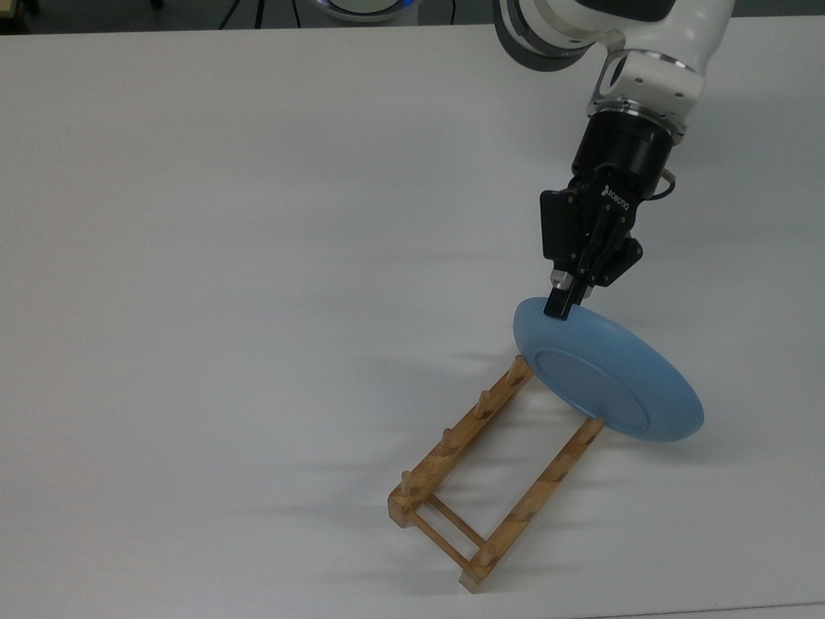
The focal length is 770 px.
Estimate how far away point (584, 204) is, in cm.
63.8
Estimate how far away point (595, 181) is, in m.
0.639
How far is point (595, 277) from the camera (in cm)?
66.0
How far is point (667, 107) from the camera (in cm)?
62.3
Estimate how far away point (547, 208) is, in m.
0.633
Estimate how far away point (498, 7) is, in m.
0.747
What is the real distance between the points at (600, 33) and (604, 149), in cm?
10.9
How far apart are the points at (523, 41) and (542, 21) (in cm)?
4.9
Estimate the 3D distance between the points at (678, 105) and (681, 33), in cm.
7.6
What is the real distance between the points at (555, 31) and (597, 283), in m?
0.226
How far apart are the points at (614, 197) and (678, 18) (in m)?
0.156
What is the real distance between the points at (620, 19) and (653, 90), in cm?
7.6
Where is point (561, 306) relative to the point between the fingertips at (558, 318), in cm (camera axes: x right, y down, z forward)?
0.1, -1.0, -1.0
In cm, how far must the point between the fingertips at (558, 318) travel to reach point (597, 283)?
5.1
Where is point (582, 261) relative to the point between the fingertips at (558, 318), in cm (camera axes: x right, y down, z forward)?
1.8, -4.8, -1.2
